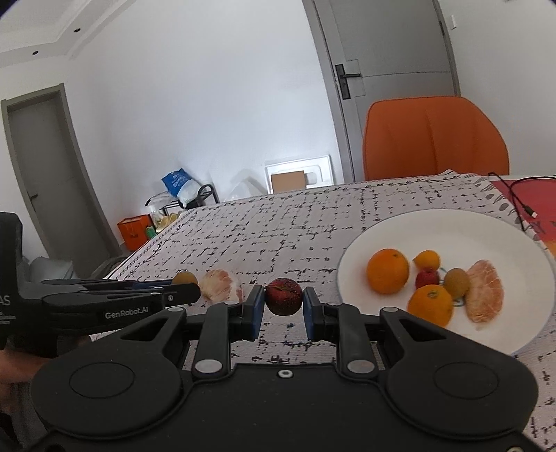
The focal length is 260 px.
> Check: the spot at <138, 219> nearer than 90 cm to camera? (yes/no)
No
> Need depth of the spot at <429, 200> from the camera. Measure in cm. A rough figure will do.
~36 cm
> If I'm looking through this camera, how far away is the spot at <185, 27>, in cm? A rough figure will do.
~139 cm
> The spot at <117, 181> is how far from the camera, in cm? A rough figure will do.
~220 cm
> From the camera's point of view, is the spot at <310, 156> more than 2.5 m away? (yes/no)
No
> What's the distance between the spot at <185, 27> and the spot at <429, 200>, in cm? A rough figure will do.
~203 cm
